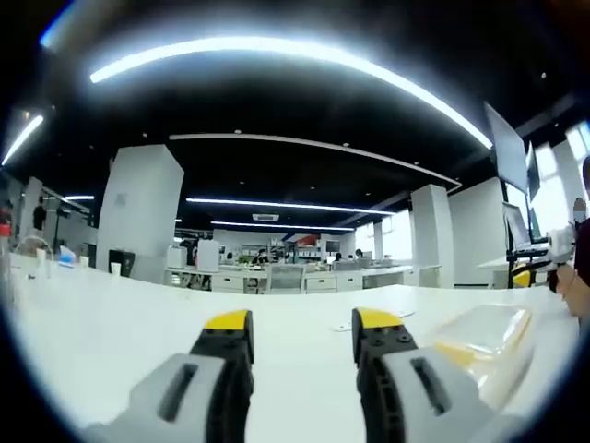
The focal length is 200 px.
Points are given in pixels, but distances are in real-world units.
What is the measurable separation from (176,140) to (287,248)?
3.52m

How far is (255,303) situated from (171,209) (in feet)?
9.99

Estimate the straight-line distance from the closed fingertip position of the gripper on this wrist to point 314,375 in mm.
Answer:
219

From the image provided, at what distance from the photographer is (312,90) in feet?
6.20

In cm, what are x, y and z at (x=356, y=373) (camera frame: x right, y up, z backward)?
(8.9, -23.9, -22.7)

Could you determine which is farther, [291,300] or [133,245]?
[133,245]

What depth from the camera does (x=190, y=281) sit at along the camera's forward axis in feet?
8.12

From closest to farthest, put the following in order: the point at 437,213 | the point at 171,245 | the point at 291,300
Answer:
1. the point at 291,300
2. the point at 171,245
3. the point at 437,213

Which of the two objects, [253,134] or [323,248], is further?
[323,248]

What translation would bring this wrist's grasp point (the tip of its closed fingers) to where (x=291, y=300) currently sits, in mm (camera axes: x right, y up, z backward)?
(-36, -328, -753)

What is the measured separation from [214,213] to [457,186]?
6.89m

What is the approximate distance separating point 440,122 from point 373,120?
1116 millimetres

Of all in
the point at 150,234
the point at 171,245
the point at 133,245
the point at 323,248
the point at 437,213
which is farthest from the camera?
the point at 323,248

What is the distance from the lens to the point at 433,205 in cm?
383.7

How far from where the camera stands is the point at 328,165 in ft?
11.54

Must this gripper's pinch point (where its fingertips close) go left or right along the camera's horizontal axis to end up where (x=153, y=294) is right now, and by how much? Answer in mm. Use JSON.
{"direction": "left", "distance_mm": 630}

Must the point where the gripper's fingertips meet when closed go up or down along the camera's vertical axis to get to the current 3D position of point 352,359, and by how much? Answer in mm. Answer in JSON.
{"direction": "down", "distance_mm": 200}

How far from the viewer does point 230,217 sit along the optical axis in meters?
5.32

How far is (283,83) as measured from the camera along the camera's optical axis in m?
1.77

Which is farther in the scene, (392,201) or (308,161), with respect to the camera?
(392,201)

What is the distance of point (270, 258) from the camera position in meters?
4.89

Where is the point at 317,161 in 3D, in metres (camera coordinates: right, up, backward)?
(0.322, 1.071, -3.414)

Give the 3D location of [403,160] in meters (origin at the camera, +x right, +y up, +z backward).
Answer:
(1.952, 1.148, -3.173)

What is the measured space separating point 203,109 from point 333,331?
267.8 cm

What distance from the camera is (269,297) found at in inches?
36.58

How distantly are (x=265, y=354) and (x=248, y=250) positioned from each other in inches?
187.87

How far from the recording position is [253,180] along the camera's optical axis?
3.97m
